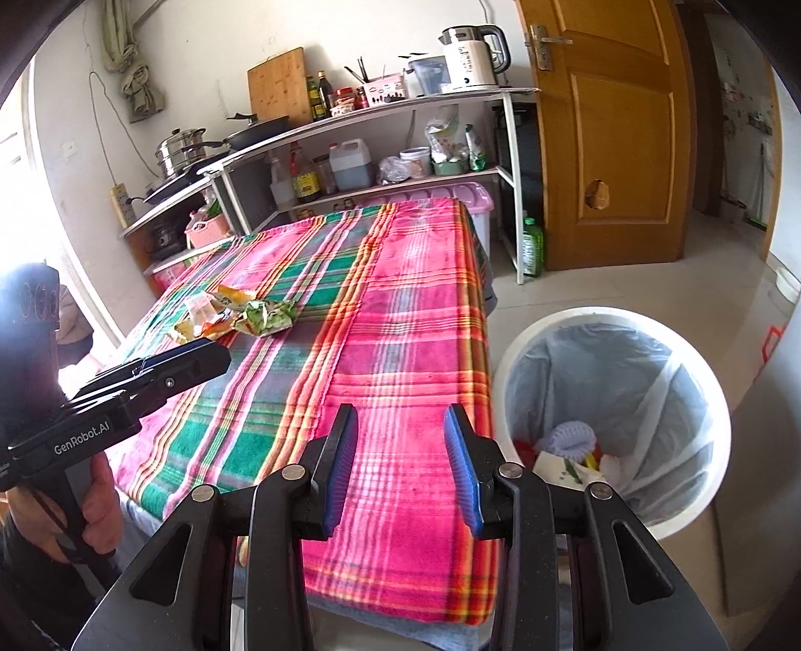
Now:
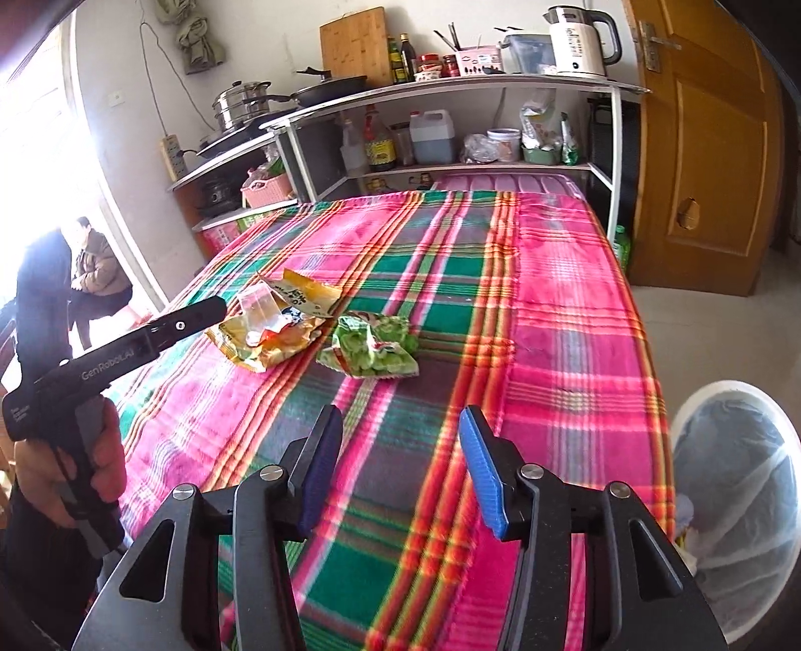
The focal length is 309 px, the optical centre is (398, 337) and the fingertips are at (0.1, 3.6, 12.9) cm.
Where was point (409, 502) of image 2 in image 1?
[284, 398]
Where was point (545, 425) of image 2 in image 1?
[373, 344]
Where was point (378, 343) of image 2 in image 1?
[268, 312]
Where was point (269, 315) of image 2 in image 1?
[208, 315]
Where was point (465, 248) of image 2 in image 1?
[345, 251]
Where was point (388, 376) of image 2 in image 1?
[275, 331]
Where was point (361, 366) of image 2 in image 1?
[260, 329]
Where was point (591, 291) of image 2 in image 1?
[431, 260]
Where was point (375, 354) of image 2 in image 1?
[267, 319]
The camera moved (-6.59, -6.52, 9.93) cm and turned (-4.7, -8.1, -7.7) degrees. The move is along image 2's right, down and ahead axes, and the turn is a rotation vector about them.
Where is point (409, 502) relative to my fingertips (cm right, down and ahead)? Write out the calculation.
In image 1: (284, 398)
Lens distortion: too large to triangulate
Depth by eye ≈ 14.0 cm
Right of the camera ≈ 0.5 cm
Down from the camera ≈ 8.3 cm
Offset = (right, down, depth) − fingertips = (0.5, 8.3, 14.0) − (0.1, 3.6, 12.9) = (0.4, 4.7, 1.1) cm
Between the fingers? no
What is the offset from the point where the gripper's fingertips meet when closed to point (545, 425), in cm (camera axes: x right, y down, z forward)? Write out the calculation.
In image 1: (373, 344)
Lens distortion: too large to triangulate
Depth by eye ≈ 15.4 cm
Right of the camera ≈ 8.2 cm
Down from the camera ≈ 5.0 cm
Offset = (right, down, depth) − fingertips = (8.2, 5.0, 15.4) − (0.1, 3.6, 12.9) = (8.1, 1.4, 2.5) cm
Between the fingers? no
